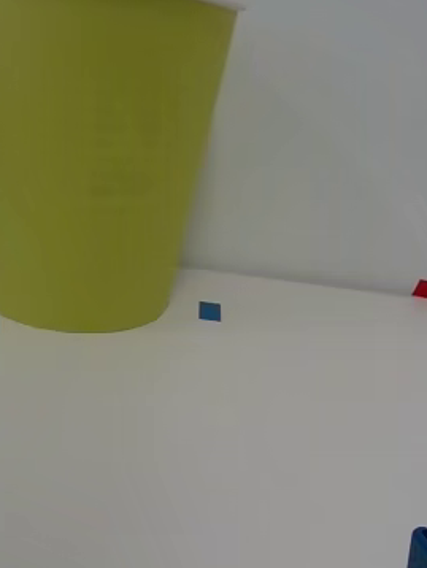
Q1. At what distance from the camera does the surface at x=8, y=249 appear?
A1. It's about 43.8 centimetres away.

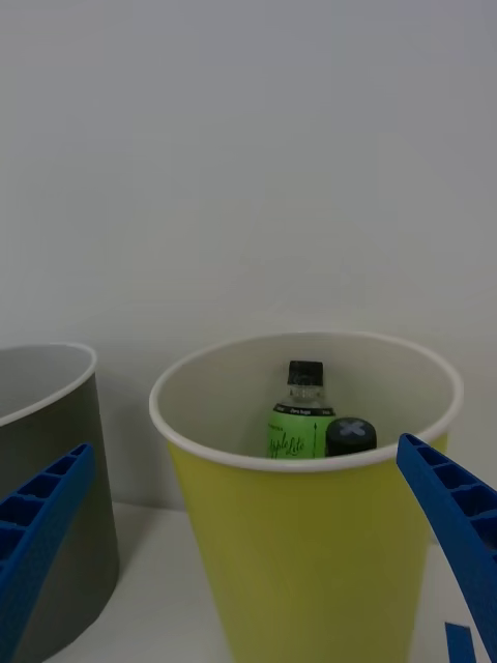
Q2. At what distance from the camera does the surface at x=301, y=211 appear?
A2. It's about 34.5 centimetres away.

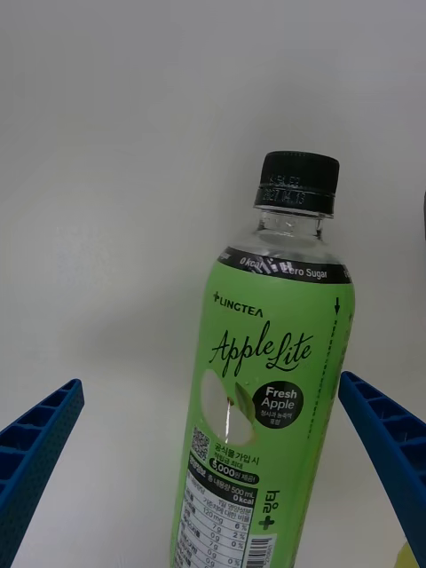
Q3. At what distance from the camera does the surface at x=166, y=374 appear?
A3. It's about 18.6 centimetres away.

